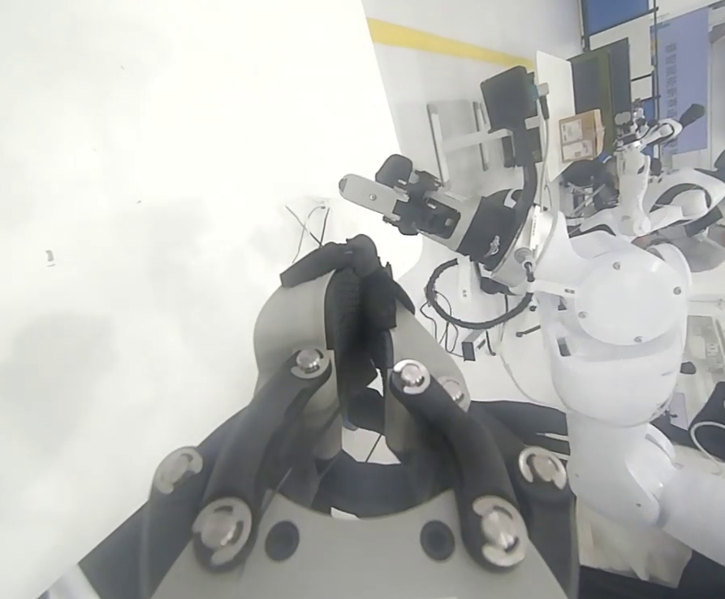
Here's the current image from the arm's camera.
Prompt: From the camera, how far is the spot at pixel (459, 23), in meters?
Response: 2.365

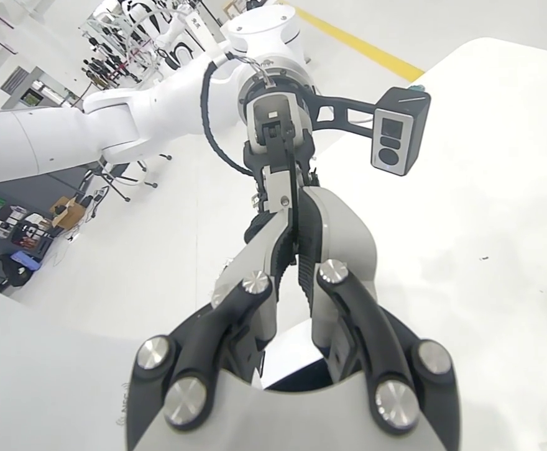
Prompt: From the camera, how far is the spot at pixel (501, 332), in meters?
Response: 0.368

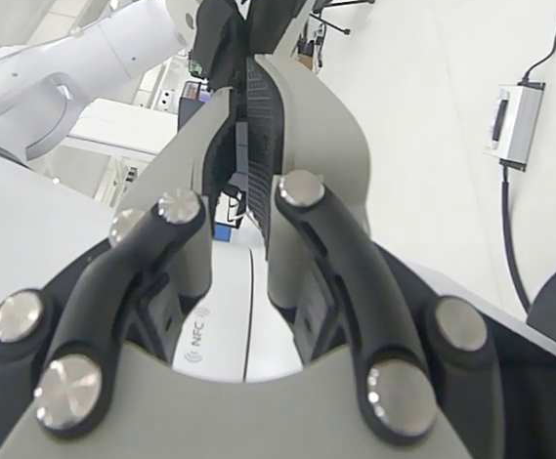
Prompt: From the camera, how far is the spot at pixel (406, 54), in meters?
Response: 2.363

